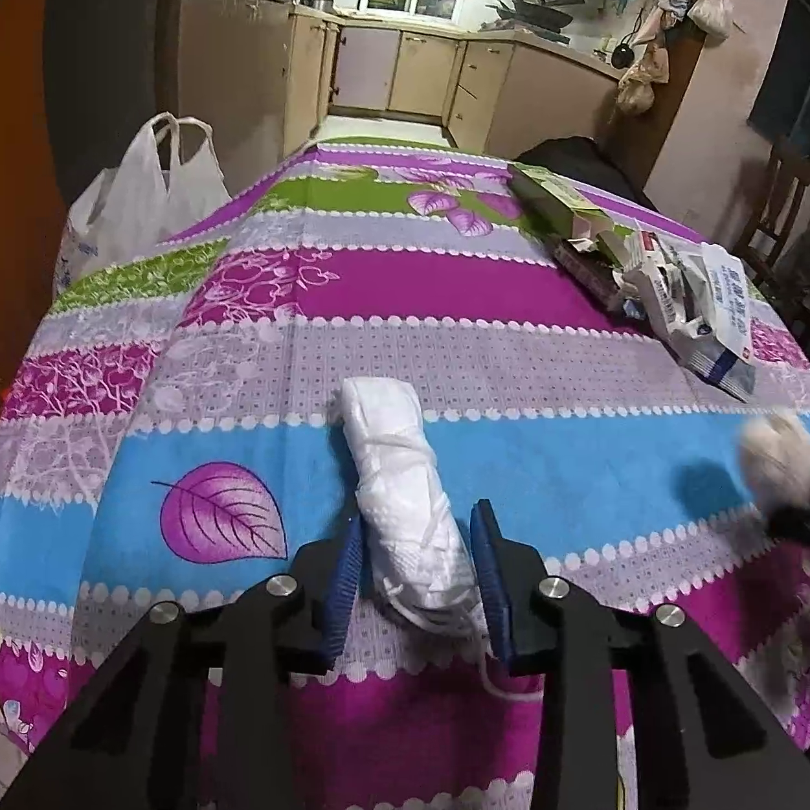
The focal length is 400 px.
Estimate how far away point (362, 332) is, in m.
0.19
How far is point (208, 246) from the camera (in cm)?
31.2
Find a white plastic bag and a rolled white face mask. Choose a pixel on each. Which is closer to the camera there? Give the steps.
White plastic bag: at (141, 195), depth: about 37.8 cm
Rolled white face mask: at (406, 487), depth: about 12.0 cm
Compare the depths: 12.0 < 37.8
Answer: rolled white face mask
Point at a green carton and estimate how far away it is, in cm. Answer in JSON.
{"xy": [555, 202], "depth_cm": 25.4}
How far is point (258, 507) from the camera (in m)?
0.13
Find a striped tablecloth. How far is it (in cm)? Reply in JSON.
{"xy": [484, 461], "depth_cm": 15.7}
